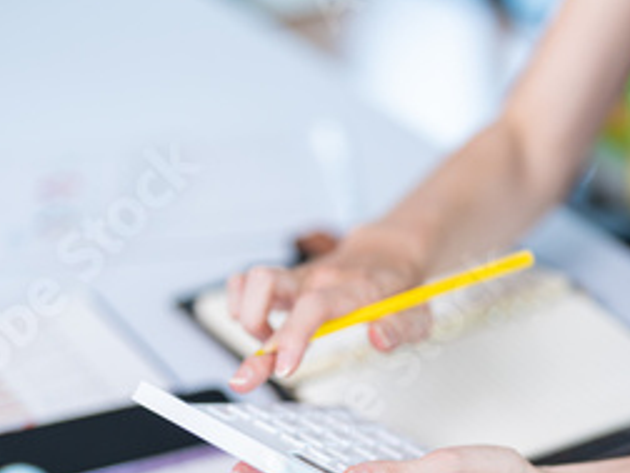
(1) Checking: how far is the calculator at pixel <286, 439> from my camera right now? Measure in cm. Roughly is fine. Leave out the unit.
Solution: 75
